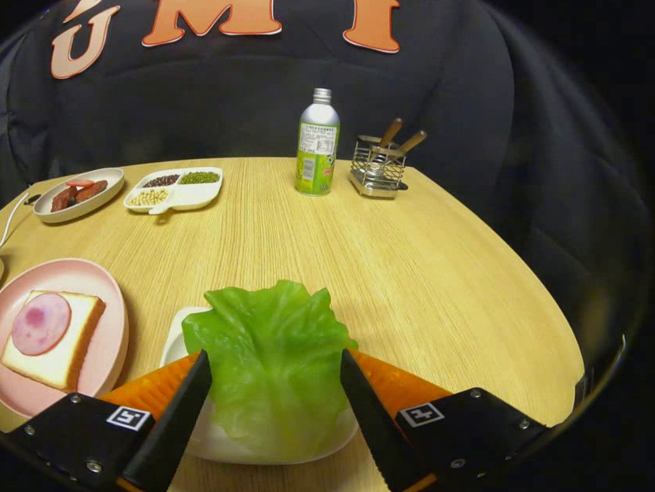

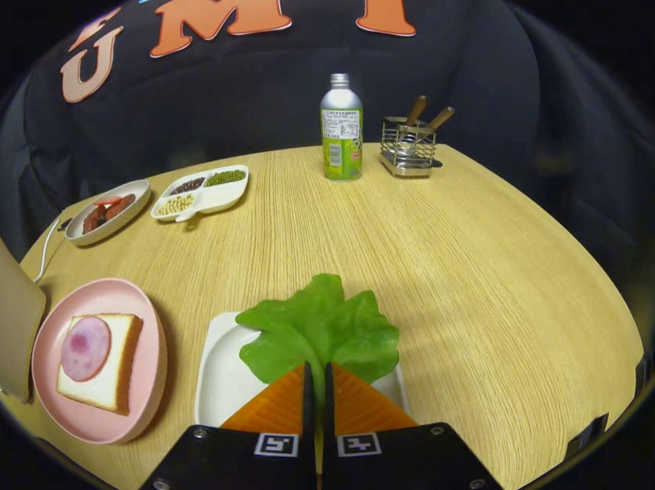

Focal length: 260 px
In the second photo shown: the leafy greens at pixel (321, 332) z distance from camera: 0.159 metres
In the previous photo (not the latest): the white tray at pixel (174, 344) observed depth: 0.149 metres
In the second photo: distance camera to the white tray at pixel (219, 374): 0.154 metres
